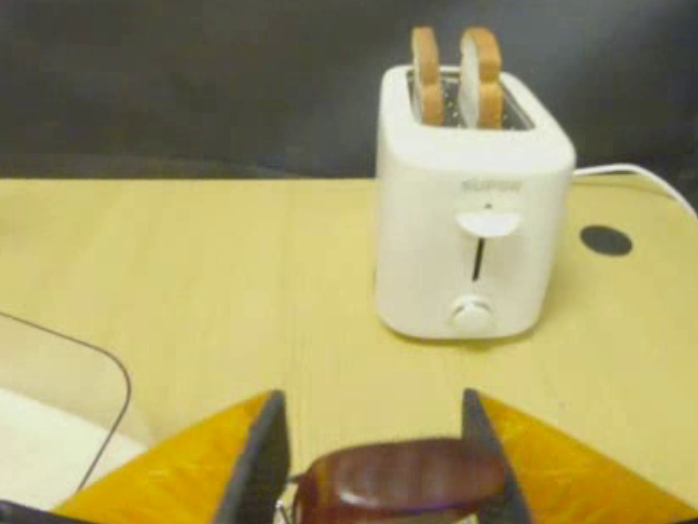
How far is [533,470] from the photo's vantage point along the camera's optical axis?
0.345 ft

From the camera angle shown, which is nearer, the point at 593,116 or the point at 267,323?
the point at 267,323

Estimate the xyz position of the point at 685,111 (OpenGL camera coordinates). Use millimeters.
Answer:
(437, 208, -584)

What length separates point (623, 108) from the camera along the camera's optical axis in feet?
1.931

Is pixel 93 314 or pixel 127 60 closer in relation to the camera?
pixel 93 314

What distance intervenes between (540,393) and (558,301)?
4.27 inches

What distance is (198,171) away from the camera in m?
0.704

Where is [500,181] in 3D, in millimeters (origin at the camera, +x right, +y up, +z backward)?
(86, 51, -298)

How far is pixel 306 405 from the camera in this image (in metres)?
0.339

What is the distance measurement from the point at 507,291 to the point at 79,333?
0.316 m

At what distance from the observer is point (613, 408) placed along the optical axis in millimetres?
321

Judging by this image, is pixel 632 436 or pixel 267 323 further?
pixel 267 323

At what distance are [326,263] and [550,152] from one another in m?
0.228

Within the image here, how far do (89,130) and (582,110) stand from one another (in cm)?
64.3

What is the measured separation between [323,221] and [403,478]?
43.7 cm

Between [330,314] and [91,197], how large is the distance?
33.6cm

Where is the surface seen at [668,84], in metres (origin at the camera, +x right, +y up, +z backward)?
(0.401, 0.241, -0.563)

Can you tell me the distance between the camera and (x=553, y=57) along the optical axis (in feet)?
1.852

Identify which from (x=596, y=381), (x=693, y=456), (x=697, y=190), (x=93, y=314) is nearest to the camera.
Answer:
(x=693, y=456)

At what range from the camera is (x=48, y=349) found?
0.365 meters

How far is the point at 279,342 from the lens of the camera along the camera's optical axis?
1.269ft

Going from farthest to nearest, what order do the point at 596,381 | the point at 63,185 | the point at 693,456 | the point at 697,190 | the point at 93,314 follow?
the point at 697,190, the point at 63,185, the point at 93,314, the point at 596,381, the point at 693,456

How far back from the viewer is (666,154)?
624mm
